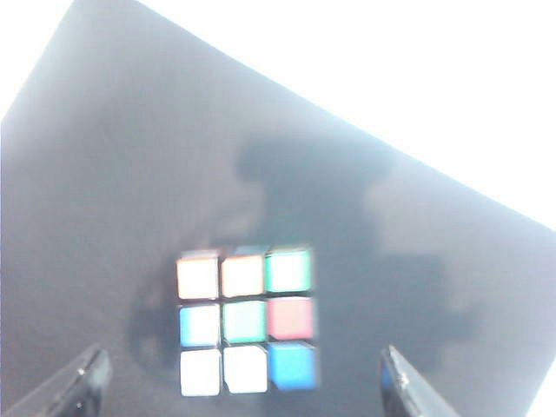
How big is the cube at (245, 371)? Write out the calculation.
Actual span ≈ 1.9 cm
Opposite edges: (244, 346), (246, 392)
Span in the image = √((246 - 244)² + (392 - 346)²) = 46 px
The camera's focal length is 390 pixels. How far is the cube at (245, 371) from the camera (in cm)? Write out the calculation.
Depth = focal length · actual span / span in the image = 390 · 1.9 / 46 = 16.1 cm
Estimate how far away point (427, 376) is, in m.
0.22
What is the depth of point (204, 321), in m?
0.17
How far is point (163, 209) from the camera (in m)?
0.23
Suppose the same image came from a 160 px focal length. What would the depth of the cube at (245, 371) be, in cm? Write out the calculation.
Depth = focal length · actual span / span in the image = 160 · 1.9 / 46 = 6.6 cm
